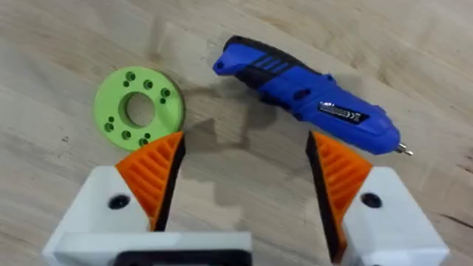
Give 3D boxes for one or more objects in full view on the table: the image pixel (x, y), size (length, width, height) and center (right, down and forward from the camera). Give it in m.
1. green plastic ring: [111, 117], [0.086, 0.076, 0.021], [-0.099, -0.028, 0.278] m

